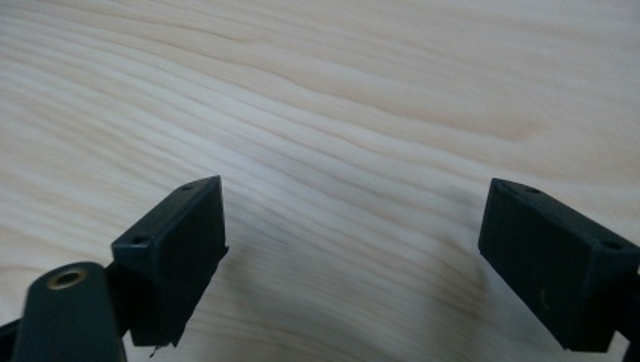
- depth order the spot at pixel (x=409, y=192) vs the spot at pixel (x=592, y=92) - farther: the spot at pixel (x=592, y=92)
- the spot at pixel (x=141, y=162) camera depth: 12.4 cm
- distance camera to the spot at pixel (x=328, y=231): 11.0 cm
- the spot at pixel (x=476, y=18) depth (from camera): 16.7 cm
